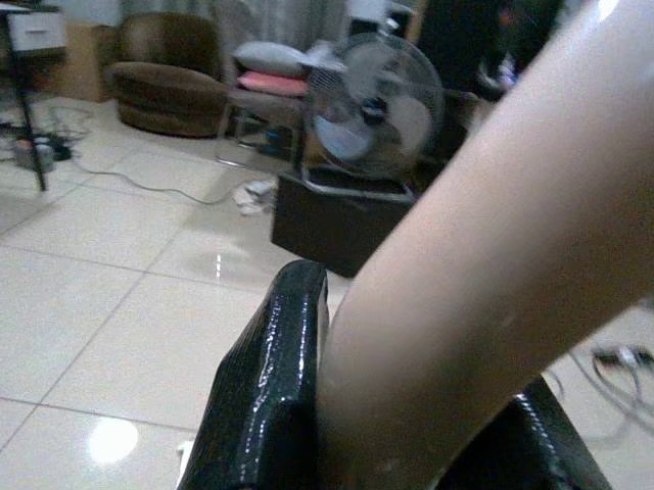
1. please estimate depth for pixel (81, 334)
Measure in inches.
39.6
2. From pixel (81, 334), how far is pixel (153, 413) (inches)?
11.9
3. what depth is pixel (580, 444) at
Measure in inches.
2.4
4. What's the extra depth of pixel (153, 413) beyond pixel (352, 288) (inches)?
31.9
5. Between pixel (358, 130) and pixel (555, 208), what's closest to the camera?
pixel (555, 208)
